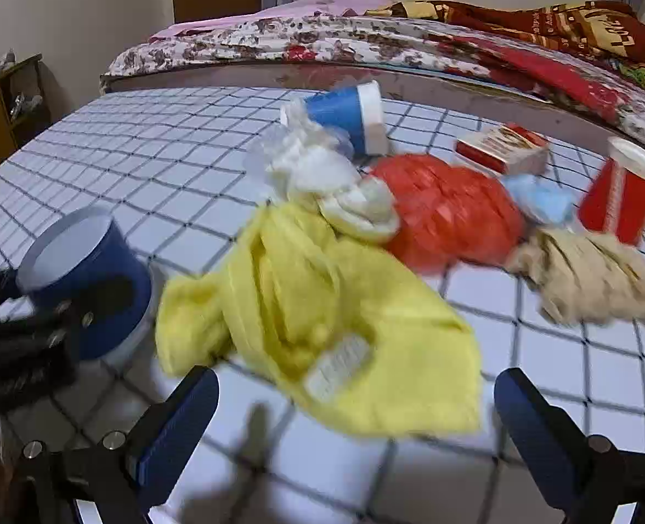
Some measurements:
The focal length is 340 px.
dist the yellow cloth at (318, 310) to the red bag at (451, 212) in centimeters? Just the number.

10

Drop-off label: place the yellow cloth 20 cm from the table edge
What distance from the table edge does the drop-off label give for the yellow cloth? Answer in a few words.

20 cm

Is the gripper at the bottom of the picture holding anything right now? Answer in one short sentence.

No, the jaws at the bottom are open with nothing held between them.

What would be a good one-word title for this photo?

Clutter

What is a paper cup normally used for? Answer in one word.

Drinking

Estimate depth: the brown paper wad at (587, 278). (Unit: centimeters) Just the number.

14

